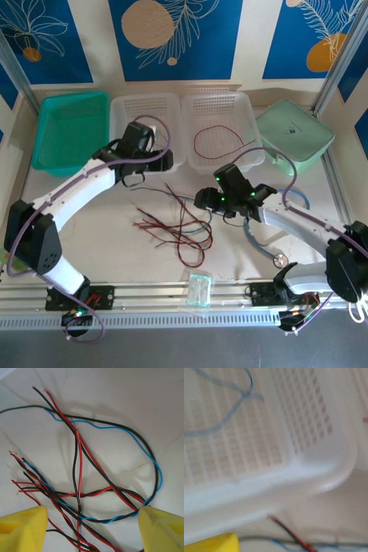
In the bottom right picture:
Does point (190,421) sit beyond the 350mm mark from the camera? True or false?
false
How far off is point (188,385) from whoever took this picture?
27.5cm
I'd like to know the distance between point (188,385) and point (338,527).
26.3cm
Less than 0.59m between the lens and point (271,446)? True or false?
true
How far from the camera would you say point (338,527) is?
26.8cm
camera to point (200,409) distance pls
27.0cm
